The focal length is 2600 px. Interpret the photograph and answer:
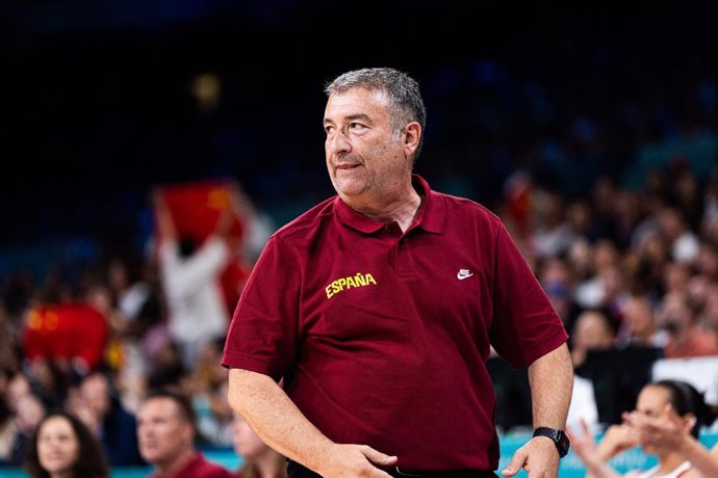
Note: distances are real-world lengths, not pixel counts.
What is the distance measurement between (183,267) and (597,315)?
26.5 feet

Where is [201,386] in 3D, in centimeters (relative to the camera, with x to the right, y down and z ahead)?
(-116, 108, 1916)

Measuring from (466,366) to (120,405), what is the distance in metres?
9.85

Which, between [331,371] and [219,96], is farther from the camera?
[219,96]

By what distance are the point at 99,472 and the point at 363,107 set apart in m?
5.66

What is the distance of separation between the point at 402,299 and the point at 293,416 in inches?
16.9

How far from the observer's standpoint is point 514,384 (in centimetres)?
1275

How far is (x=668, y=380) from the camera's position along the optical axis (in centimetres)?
1005

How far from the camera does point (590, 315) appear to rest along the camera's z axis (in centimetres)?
1584

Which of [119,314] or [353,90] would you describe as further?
[119,314]

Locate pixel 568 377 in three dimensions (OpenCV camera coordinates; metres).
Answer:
(0.57, 0.38, 7.04)

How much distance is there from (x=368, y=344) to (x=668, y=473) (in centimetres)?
329

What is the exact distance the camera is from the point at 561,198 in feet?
78.0

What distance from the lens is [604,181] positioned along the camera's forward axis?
75.9 ft

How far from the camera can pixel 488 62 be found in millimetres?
31734

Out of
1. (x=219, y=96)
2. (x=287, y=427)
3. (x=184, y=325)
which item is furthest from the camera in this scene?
(x=219, y=96)

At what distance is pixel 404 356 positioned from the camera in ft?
21.5

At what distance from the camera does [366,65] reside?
35.4m

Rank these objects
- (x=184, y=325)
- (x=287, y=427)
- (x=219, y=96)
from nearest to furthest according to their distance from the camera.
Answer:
(x=287, y=427) < (x=184, y=325) < (x=219, y=96)

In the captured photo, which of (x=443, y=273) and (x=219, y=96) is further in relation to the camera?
(x=219, y=96)

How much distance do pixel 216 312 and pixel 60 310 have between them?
4.58ft

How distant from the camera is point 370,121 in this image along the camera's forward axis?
22.1ft

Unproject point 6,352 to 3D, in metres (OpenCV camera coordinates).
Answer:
(-3.01, 0.97, 22.28)
